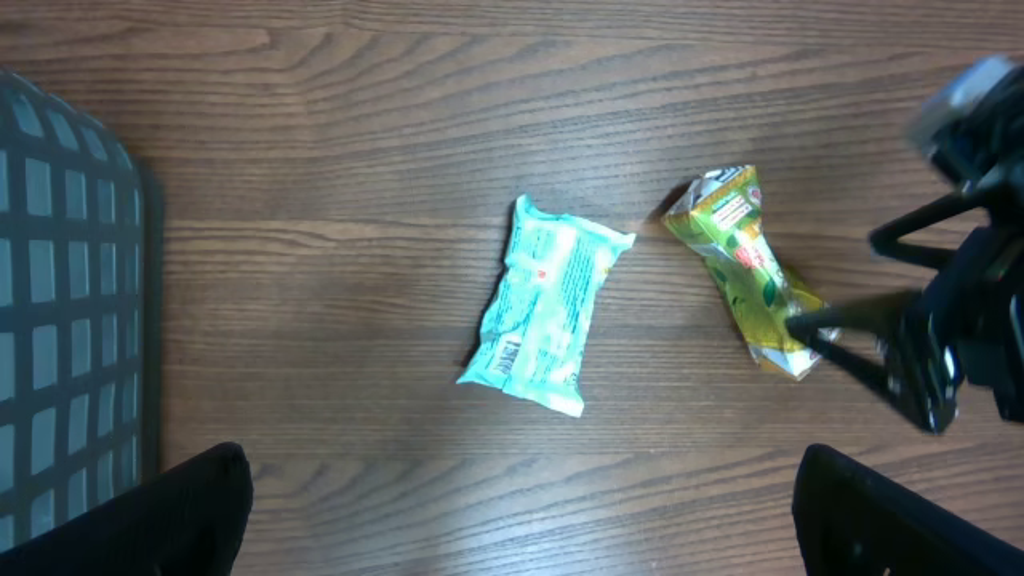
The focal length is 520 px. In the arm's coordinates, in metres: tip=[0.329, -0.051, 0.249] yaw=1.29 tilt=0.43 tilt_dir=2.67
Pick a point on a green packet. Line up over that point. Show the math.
Green packet: at (712, 218)
Spot straight below the gripper: (478, 329)
Offset right in the picture ~ 0.132 m
Offset up in the picture ~ 0.069 m
Picture right, in the arm's axes = (cos(yaw), sin(yaw)) = (cos(1.29), sin(1.29)) = (0.277, 0.961)
Picture up, in the arm's axes = (-sin(yaw), cos(yaw)) = (-0.961, 0.277)
Move = offset right * picture right + offset up * picture up = 0.132 * (0.277, 0.961) + 0.069 * (-0.961, 0.277) = (-0.030, 0.146) m
Goal = tip + move = (0.329, -0.051) + (-0.030, 0.146) = (0.299, 0.095) m
Length of the move = sqrt((-0.030)**2 + 0.146**2) = 0.149 m
Lined up before the move (within 0.02 m)? 0.149 >= 0.02, so no
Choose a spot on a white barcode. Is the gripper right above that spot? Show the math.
White barcode: at (509, 346)
Spot straight below the gripper: (478, 329)
Offset right in the picture ~ 0.019 m
Offset up in the picture ~ -0.009 m
Picture right, in the arm's axes = (cos(yaw), sin(yaw)) = (cos(1.29), sin(1.29)) = (0.277, 0.961)
Picture up, in the arm's axes = (-sin(yaw), cos(yaw)) = (-0.961, 0.277)
Move = offset right * picture right + offset up * picture up = 0.019 * (0.277, 0.961) + (-0.009) * (-0.961, 0.277) = (0.014, 0.016) m
Goal = tip + move = (0.329, -0.051) + (0.014, 0.016) = (0.343, -0.035) m
Length of the move = sqrt(0.014**2 + 0.016**2) = 0.021 m
Lined up (within 0.02 m)? 0.021 >= 0.02, so no
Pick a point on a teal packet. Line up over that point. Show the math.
Teal packet: at (564, 253)
Spot straight below the gripper: (478, 329)
Offset right in the picture ~ 0.052 m
Offset up in the picture ~ 0.049 m
Picture right, in the arm's axes = (cos(yaw), sin(yaw)) = (cos(1.29), sin(1.29)) = (0.277, 0.961)
Picture up, in the arm's axes = (-sin(yaw), cos(yaw)) = (-0.961, 0.277)
Move = offset right * picture right + offset up * picture up = 0.052 * (0.277, 0.961) + 0.049 * (-0.961, 0.277) = (-0.033, 0.064) m
Goal = tip + move = (0.329, -0.051) + (-0.033, 0.064) = (0.296, 0.013) m
Length of the move = sqrt((-0.033)**2 + 0.064**2) = 0.072 m
Lined up before the move (within 0.02 m)? 0.072 >= 0.02, so no
